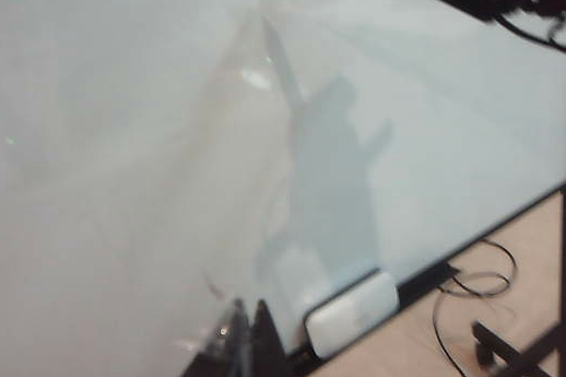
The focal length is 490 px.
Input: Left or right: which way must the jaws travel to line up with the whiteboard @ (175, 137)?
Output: Left.
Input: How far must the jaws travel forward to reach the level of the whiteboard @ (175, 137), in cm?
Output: About 33.9 cm.
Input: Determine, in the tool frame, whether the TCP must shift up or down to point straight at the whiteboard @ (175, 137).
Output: Down.
